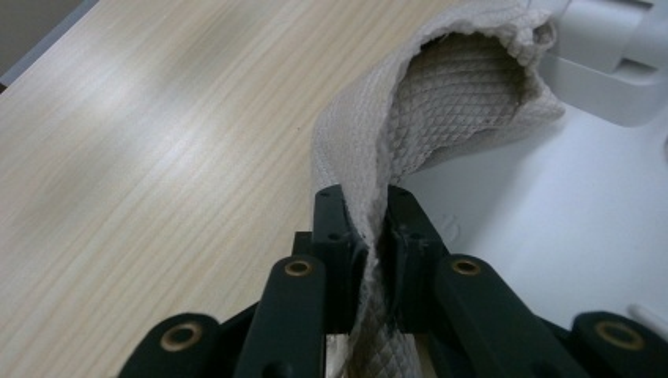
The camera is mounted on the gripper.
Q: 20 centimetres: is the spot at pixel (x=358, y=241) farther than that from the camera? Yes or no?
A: No.
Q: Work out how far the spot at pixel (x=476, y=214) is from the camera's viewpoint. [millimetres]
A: 96 millimetres.
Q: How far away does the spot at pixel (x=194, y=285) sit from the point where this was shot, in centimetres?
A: 14.8 centimetres.
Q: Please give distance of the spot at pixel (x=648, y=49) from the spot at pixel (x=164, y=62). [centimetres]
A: 25.1 centimetres.
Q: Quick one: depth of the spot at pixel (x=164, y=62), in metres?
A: 0.234 metres.
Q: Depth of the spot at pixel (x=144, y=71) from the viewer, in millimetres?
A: 238 millimetres.
